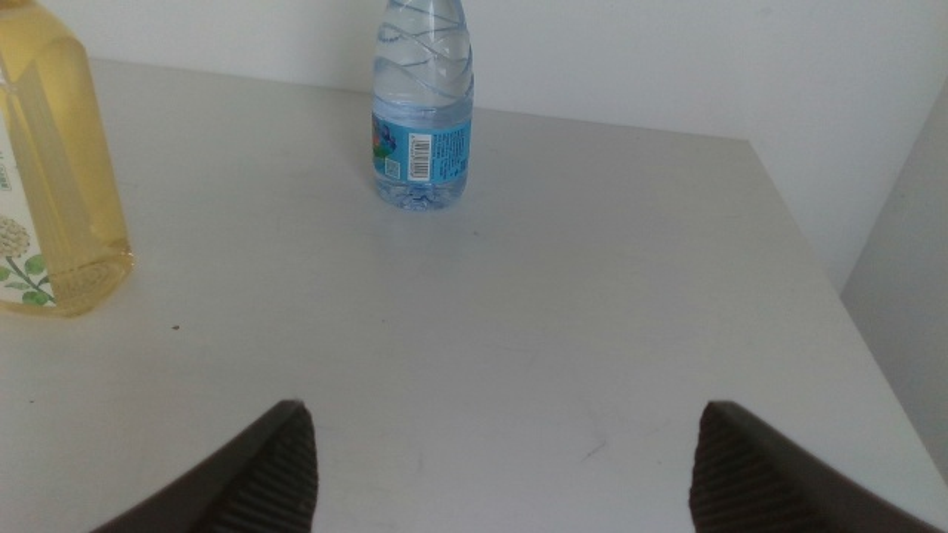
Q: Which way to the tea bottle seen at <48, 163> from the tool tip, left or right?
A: Left, judging by the image.
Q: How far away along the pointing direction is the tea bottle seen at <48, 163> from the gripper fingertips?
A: Something like 19.2 cm.
